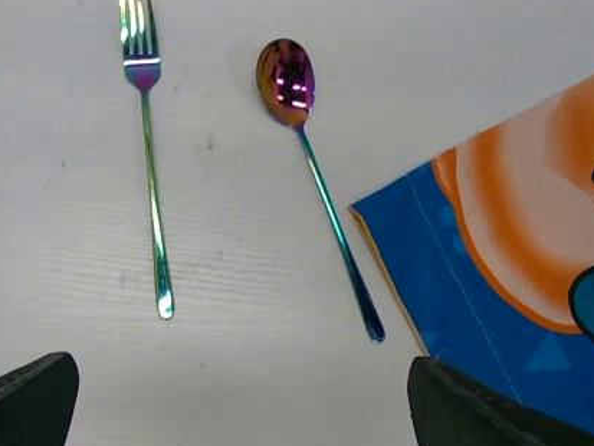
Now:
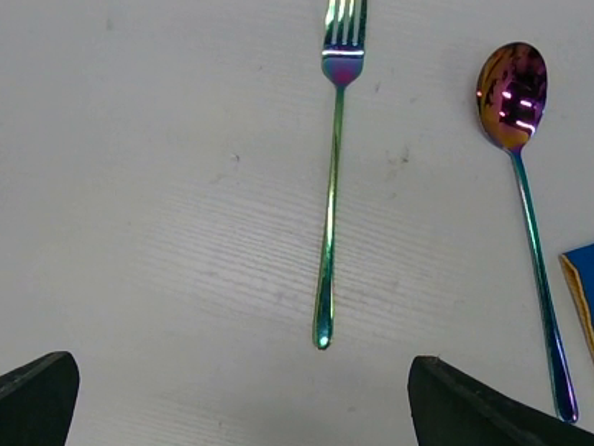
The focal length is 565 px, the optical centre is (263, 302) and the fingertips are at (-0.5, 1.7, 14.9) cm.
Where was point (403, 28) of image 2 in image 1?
[189, 35]
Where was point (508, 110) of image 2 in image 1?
[284, 94]
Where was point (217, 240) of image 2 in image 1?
[58, 240]
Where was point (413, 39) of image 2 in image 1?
[199, 44]
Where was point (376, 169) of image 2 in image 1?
[186, 157]
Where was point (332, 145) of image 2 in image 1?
[145, 143]
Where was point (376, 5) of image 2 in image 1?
[162, 18]
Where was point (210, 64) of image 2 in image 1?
[23, 82]
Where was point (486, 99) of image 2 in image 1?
[267, 88]
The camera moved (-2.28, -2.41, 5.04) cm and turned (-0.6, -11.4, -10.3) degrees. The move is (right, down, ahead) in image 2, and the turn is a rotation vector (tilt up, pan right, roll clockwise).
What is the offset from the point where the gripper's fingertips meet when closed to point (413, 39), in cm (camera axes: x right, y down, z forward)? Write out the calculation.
In image 1: (199, 44)
Lens distortion: small
With the camera's turn undone = (199, 44) rotated by (0.6, 11.4, 10.3) degrees = (359, 38)
Shift in x = 359 - 413 = -54 px
Pixels from centre = 359 - 263 = 96 px
Depth = (focal length · move right - pixels from centre · move ahead) / shift = (565 · (-2.28) - 96 · 5.04) / (-54) = (-1288.2 - 483.84) / (-54) = -1772.04 / (-54) = 32.8 cm
Right of the camera ≈ 8.8 cm
Down from the camera ≈ -15.5 cm
From the fingertips = (right, down, depth) - fingertips = (8.8, -15.5, 32.8) - (-0.5, 1.7, 14.9) = (9.3, -17.2, 17.9) cm
Is that point where the fingertips would close? no
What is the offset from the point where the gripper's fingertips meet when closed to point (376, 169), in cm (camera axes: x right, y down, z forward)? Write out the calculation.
In image 1: (186, 157)
Lens distortion: small
With the camera's turn undone = (186, 157) rotated by (0.6, 11.4, 10.3) degrees = (326, 150)
Shift in x = 326 - 376 = -50 px
Pixels from centre = 326 - 263 = 63 px
Depth = (focal length · move right - pixels from centre · move ahead) / shift = (565 · (-2.28) - 63 · 5.04) / (-50) = (-1288.2 - 317.52) / (-50) = -1605.72 / (-50) = 32.1 cm
Right of the camera = (x - centre x) · depth / focal length = (376 - 263) · 32.1 / 565 = 6.4 cm
Down from the camera = (y - centre y) · depth / focal length = (169 - 302) · 32.1 / 565 = -7.6 cm
From the fingertips = (right, down, depth) - fingertips = (6.4, -7.6, 32.1) - (-0.5, 1.7, 14.9) = (6.9, -9.3, 17.2) cm
Is that point where the fingertips would close? no
